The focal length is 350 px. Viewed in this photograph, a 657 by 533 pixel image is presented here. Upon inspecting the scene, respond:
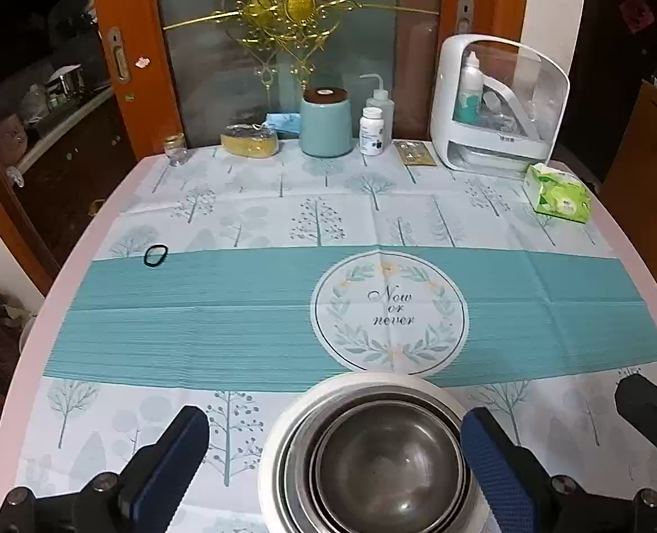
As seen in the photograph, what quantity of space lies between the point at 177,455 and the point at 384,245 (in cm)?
45.6

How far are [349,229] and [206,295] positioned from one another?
0.771 ft

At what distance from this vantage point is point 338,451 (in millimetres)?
229

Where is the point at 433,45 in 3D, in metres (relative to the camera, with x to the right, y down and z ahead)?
(0.234, -0.519, 0.659)

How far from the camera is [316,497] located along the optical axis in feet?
0.68

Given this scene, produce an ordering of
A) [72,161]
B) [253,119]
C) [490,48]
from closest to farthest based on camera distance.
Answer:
[490,48]
[253,119]
[72,161]

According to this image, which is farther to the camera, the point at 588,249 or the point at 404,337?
the point at 588,249

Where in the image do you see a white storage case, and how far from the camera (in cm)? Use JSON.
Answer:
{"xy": [500, 105], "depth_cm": 55.1}

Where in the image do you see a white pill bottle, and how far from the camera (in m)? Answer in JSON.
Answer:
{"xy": [370, 131], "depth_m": 0.675}

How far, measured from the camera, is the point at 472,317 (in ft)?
1.37

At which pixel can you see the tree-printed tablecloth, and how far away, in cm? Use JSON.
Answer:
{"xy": [231, 217], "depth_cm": 56.8}

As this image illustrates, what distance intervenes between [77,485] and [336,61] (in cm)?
87.6

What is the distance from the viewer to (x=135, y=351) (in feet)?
1.26

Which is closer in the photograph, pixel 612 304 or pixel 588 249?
pixel 612 304

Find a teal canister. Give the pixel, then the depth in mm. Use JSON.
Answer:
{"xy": [326, 120], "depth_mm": 647}

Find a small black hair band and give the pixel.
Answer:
(155, 256)

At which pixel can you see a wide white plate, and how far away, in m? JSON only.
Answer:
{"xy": [267, 493], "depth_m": 0.259}

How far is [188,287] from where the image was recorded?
46.0 centimetres

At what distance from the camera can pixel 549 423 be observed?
30.9 centimetres

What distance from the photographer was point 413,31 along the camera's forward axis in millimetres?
636

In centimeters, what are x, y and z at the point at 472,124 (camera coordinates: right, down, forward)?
(27.4, -28.4, 59.6)

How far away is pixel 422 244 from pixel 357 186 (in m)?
0.18

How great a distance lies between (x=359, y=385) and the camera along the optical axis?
0.34 meters
